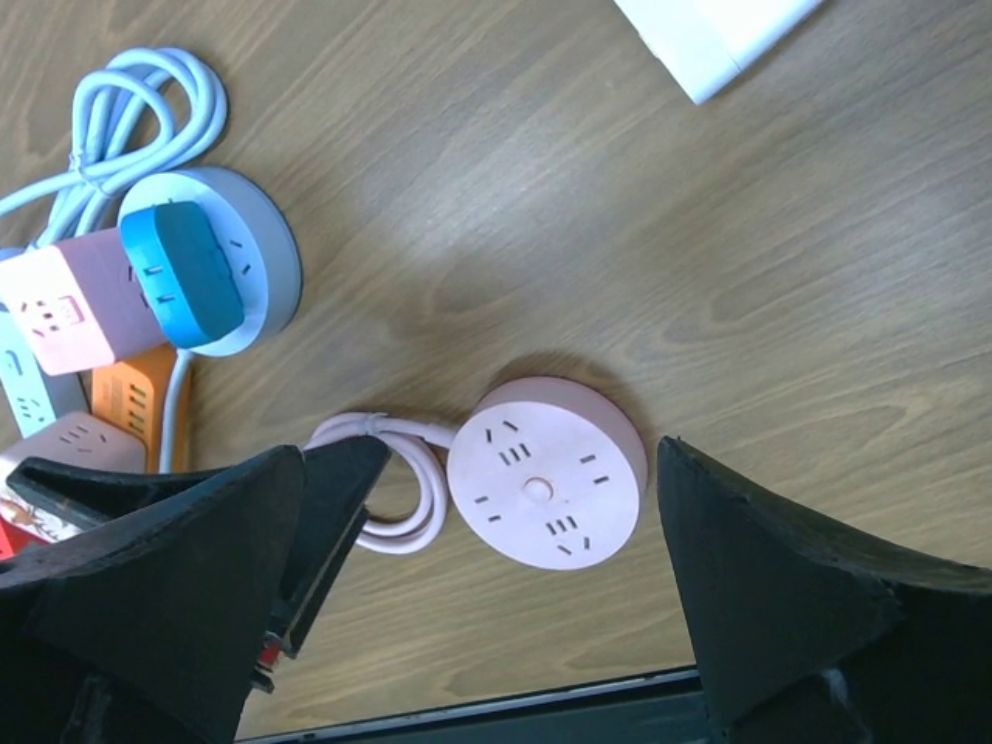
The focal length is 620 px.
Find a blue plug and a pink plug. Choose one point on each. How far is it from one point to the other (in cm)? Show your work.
Blue plug: at (177, 259), depth ≈ 26.9 cm
Pink plug: at (73, 298), depth ≈ 27.8 cm
Difference in the image plane ≈ 5.5 cm
Depth difference = 27.8 − 26.9 = 0.9 cm
Distance = √(difference in the image plane² + depth difference²) = √(5.5² + 0.9²) = 5.6 cm
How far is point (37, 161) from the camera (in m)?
0.370
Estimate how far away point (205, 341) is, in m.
0.281
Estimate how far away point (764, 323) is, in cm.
26.6
